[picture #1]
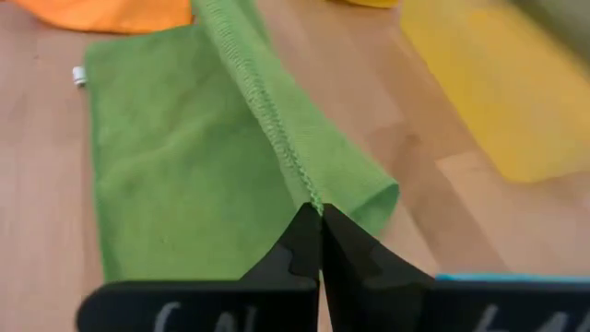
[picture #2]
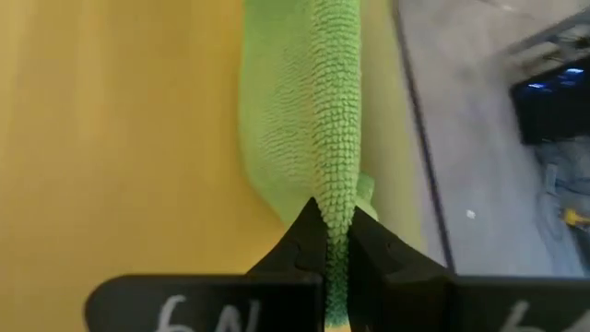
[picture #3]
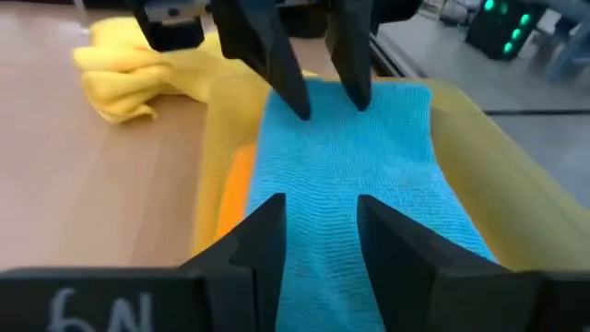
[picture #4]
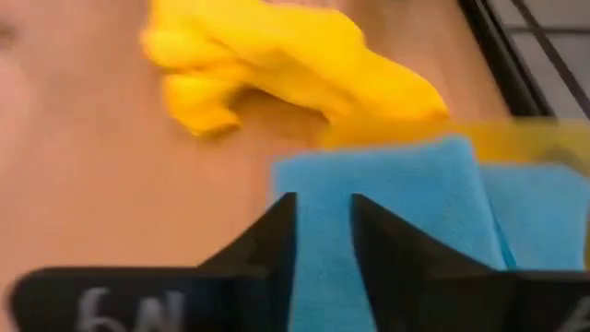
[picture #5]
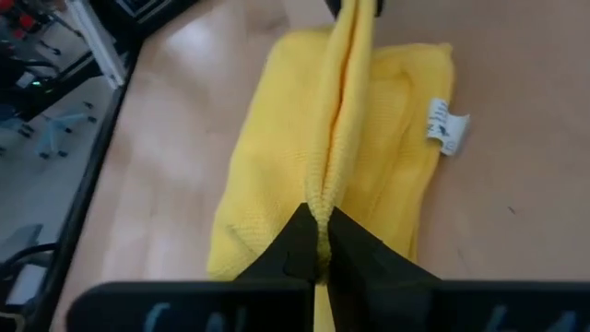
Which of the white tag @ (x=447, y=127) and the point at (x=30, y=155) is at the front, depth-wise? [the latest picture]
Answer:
The white tag @ (x=447, y=127)
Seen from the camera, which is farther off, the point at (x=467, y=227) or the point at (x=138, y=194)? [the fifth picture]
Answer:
The point at (x=138, y=194)
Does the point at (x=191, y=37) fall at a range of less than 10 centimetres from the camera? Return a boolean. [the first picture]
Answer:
False
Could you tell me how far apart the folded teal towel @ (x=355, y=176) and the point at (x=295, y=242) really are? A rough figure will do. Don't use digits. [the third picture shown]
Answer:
Five centimetres
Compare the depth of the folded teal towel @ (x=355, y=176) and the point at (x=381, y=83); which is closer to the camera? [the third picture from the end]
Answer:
The folded teal towel @ (x=355, y=176)
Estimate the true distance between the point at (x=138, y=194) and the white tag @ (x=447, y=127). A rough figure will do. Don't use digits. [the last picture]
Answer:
Twenty-three centimetres
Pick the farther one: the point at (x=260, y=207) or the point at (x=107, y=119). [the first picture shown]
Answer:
The point at (x=107, y=119)
